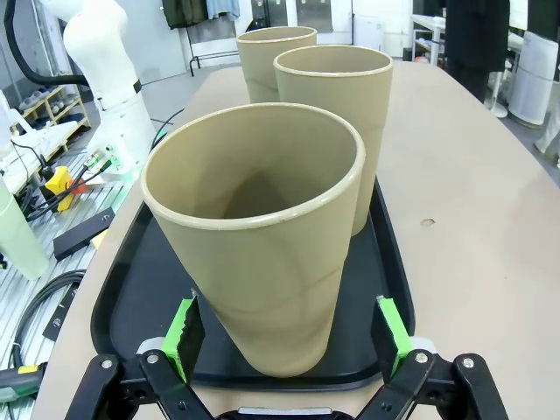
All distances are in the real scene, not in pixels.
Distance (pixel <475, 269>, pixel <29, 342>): 24.4 inches
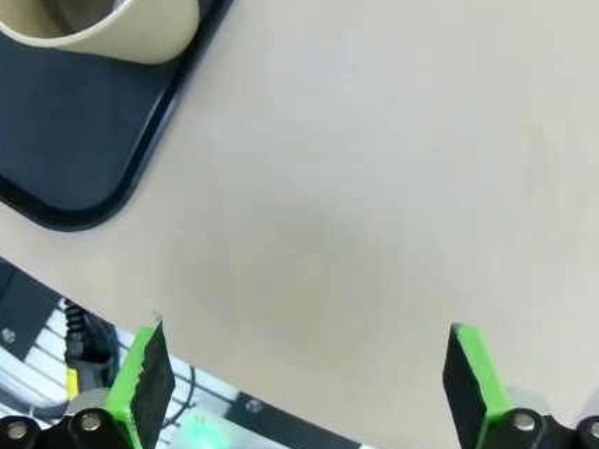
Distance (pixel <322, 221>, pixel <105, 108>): 6.8 inches
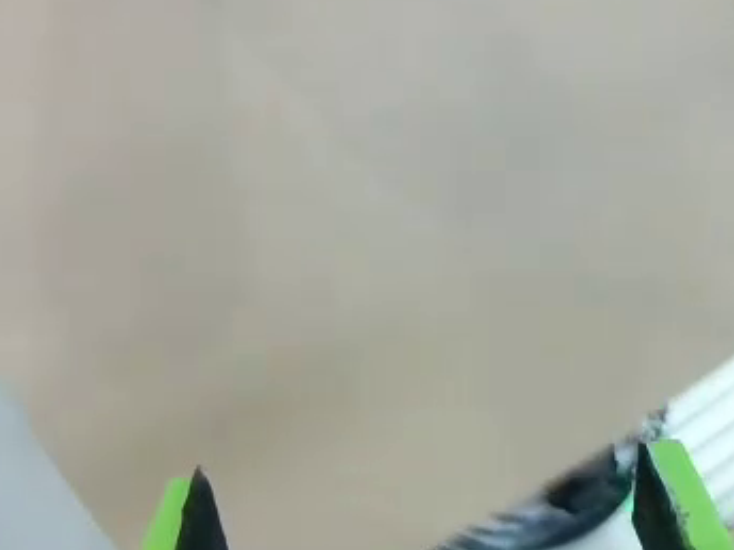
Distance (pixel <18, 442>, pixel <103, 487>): 38.5 inches
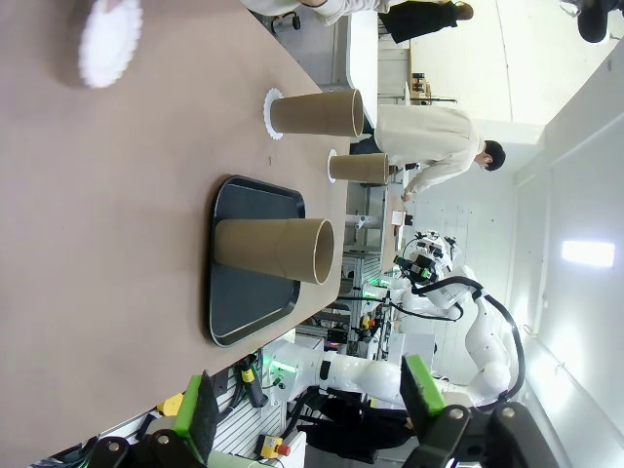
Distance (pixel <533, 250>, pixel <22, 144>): 175.8 inches
